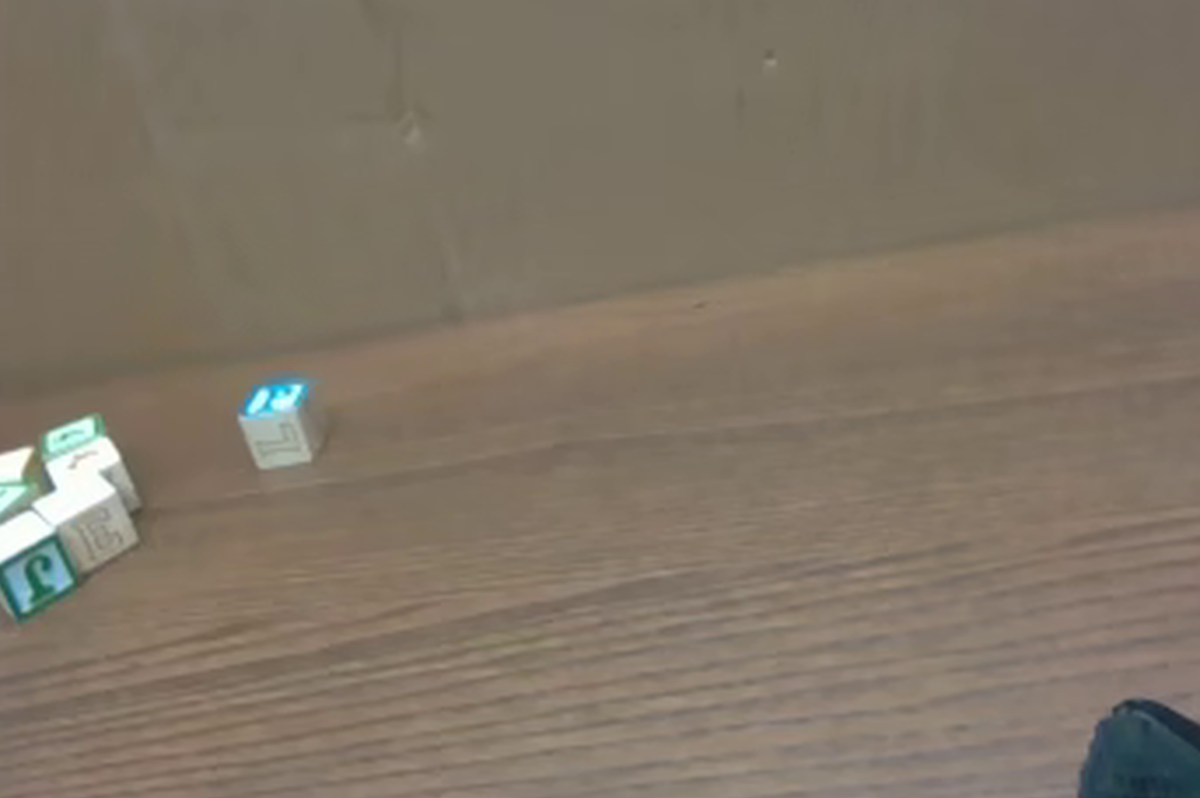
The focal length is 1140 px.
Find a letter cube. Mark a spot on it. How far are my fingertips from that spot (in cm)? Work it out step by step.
Where the fingertips would meet: pixel (540, 755), depth ≈ 9.5 cm
Letter cube: pixel (285, 432), depth ≈ 54.1 cm
Forward = object depth - fingertip depth = 54.1 - 9.5 = 44.6 cm
Right of the fingertips ≈ -12.2 cm
Down from the fingertips ≈ 1.0 cm
Total distance = √(forward² + right² + down²) = √(44.6² + (-12.2)² + 1.0²) = 46.2 cm
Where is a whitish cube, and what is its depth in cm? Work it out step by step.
Position in the image: (82, 505)
Opposite edges: (64, 484), (113, 557)
Apparent span = √((113 - 64)² + (557 - 484)²) = 88 px
True span ≈ 3.9 cm
Distance = focal length × true span / apparent span = 1140 × 3.9 / 88 = 50.5 cm
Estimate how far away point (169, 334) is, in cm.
69.5
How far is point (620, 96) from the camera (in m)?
0.591
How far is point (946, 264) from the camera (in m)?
0.581
